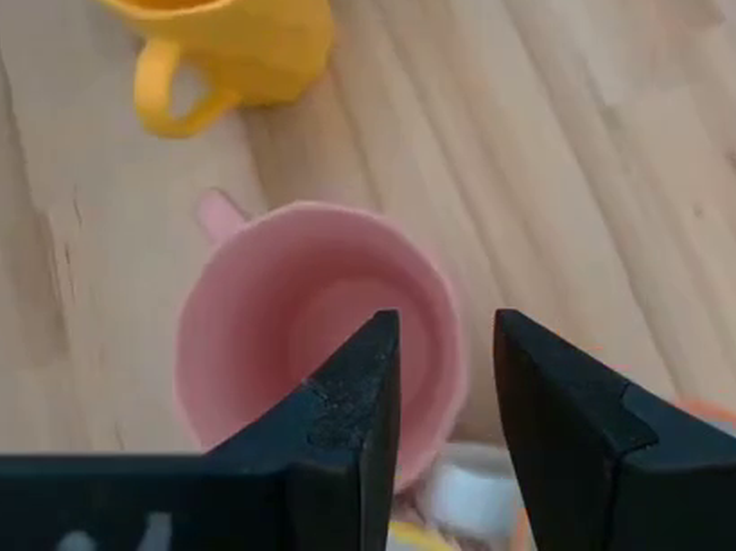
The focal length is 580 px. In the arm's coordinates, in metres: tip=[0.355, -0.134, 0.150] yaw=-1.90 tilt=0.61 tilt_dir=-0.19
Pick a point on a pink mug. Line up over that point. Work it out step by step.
Pink mug: pixel (316, 327)
Where the gripper would land: (460, 345)
Gap right in the picture: about -0.064 m
Gap up in the picture: about 0.011 m
Picture right, in the arm's axes = (cos(yaw), sin(yaw)) = (cos(-1.90), sin(-1.90)) = (-0.323, -0.946)
Picture up, in the arm's axes = (-sin(yaw), cos(yaw)) = (0.946, -0.323)
Move = gap right * picture right + gap up * picture up = -0.064 * (-0.323, -0.946) + 0.011 * (0.946, -0.323) = (0.031, 0.057) m
Goal = tip + move = (0.355, -0.134) + (0.031, 0.057) = (0.386, -0.077) m
Distance to move = sqrt(0.031^2 + 0.057^2) = 0.065 m
Lined up before moving (within 0.02 m)? 0.065 >= 0.02, so no
